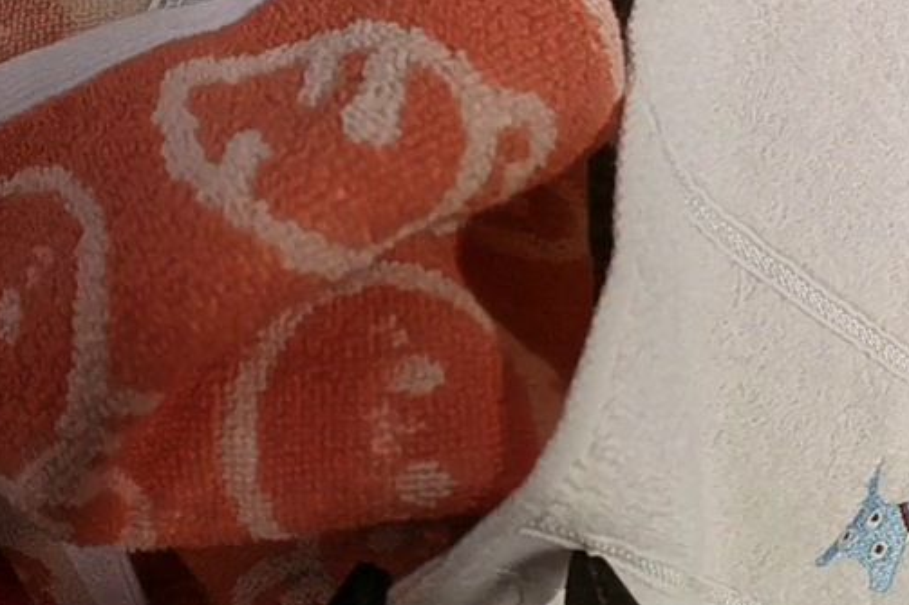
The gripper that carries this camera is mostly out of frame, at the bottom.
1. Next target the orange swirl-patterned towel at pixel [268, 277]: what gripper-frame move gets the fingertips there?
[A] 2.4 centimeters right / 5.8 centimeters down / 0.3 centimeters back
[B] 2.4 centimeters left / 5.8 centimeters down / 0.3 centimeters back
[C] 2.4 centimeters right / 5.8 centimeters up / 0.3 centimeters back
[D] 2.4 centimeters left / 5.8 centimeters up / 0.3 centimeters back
[D]
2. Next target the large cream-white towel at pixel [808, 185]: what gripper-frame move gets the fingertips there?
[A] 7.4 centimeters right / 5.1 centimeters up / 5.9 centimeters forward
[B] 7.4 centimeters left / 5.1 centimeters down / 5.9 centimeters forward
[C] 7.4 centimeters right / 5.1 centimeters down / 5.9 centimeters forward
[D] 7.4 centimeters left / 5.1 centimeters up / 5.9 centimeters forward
[A]
